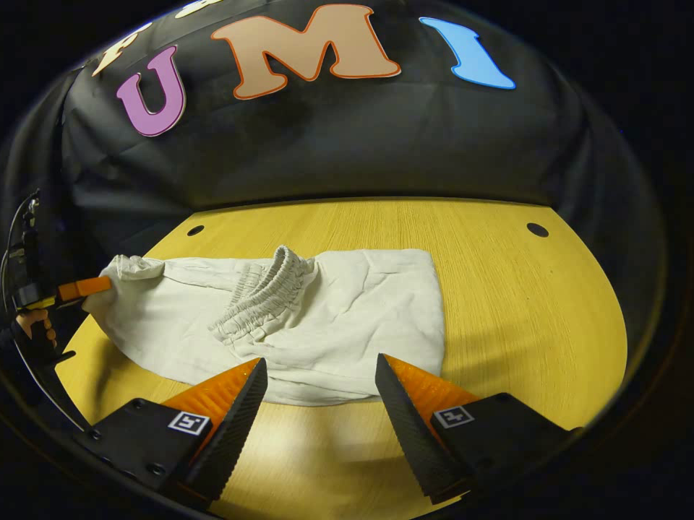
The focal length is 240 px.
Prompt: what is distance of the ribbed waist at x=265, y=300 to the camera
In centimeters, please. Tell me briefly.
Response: Estimated at 31.0 centimeters.

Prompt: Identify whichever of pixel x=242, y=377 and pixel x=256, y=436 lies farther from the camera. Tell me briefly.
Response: My answer is pixel x=256, y=436.

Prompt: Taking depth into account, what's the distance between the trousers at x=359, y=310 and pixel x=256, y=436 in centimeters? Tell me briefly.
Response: About 25.2 centimeters apart.

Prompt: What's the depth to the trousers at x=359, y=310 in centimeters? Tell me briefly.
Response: Around 32.4 centimeters.

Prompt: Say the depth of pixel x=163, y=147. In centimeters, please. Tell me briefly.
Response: Pixel x=163, y=147 sits about 54.7 centimeters away.

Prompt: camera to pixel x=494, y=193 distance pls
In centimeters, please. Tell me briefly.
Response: Depth: 57.8 centimeters.

